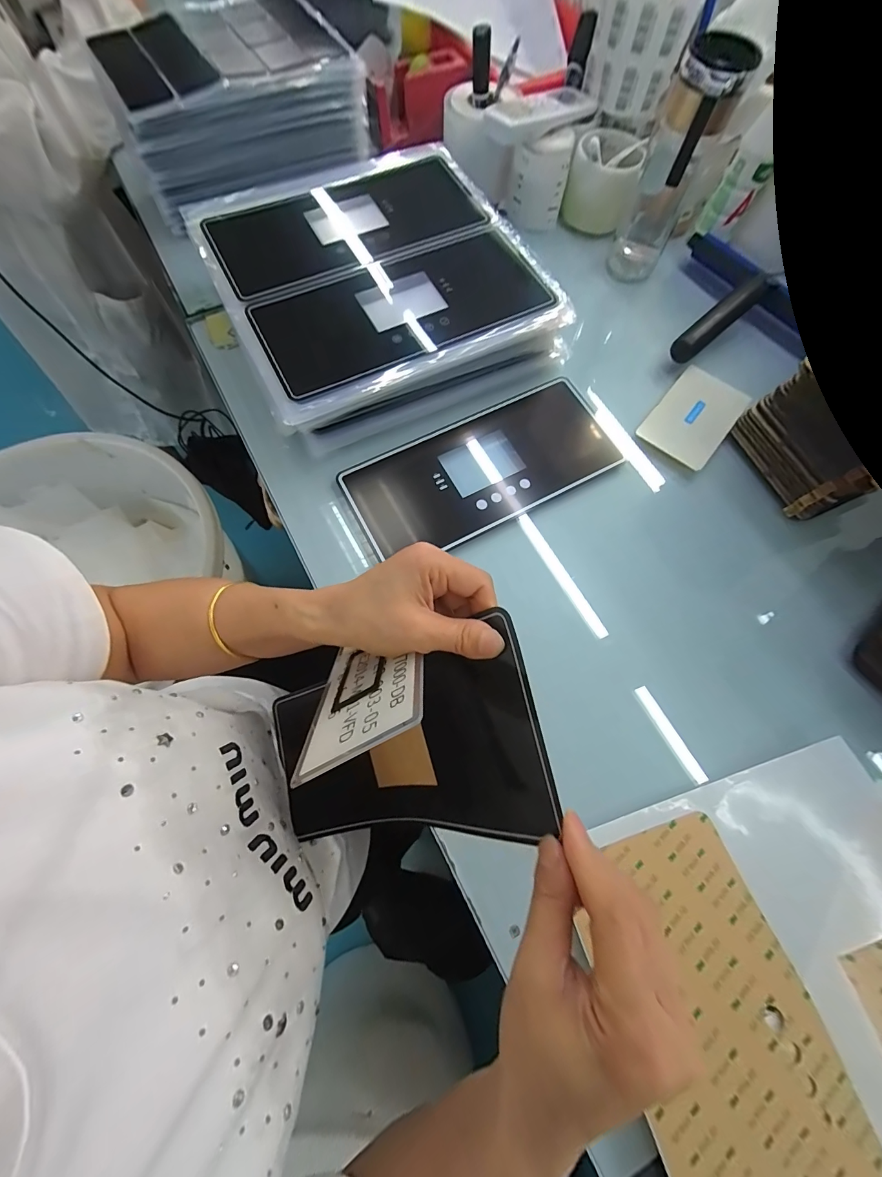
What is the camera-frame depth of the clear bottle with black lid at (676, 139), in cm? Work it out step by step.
Edge pixels: (735, 33), (611, 274)
True size parallel to the image plane: about 30.0 cm
Size in pixels = sqrt((735 - 611)^2 + (274 - 33)^2) = 271 px
Focal length: about 400 px
Depth = focal length * true size / size in pixels = 400 * 30.0 / 271 = 44.3 cm
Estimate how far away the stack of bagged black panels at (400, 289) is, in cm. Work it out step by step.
Edge pixels: (233, 327), (516, 230)
True size parallel to the image plane: about 32.9 cm
Size in pixels = sqrt((516 - 233)^2 + (327 - 230)^2) = 299 px
Depth = focal length * true size / size in pixels = 400 * 32.9 / 299 = 44.0 cm
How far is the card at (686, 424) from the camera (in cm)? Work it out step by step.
Edge pixels: (721, 380), (665, 455)
True size parallel to the image plane: about 10.5 cm
Size in pixels = sqrt((721 - 665)^2 + (455 - 380)^2) = 94 px
Depth = focal length * true size / size in pixels = 400 * 10.5 / 94 = 44.7 cm
